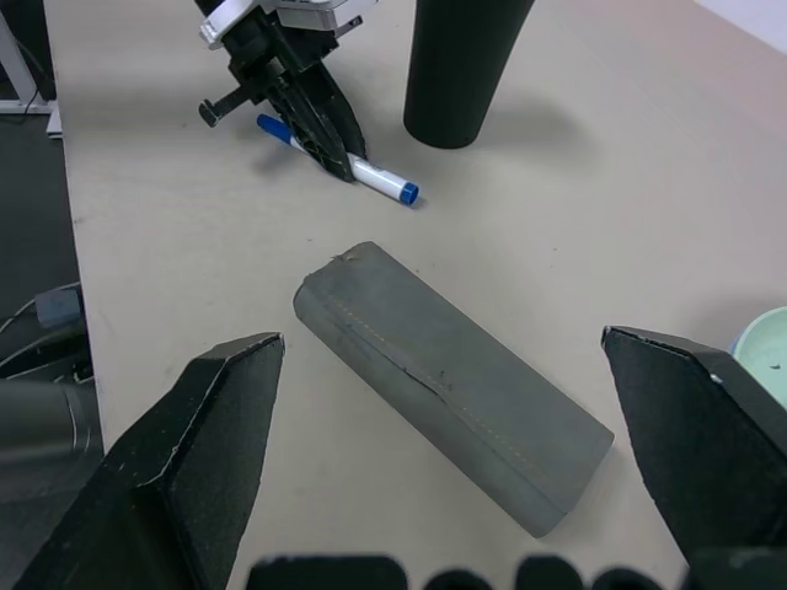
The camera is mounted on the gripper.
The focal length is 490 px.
Side to side, the width of the grey case located at (448, 387) is about 55 mm.
Taking its longest dimension, the grey case located at (448, 387) measures about 150 mm.
The camera sees the grey case located at (448, 387) at a depth of 211 mm.
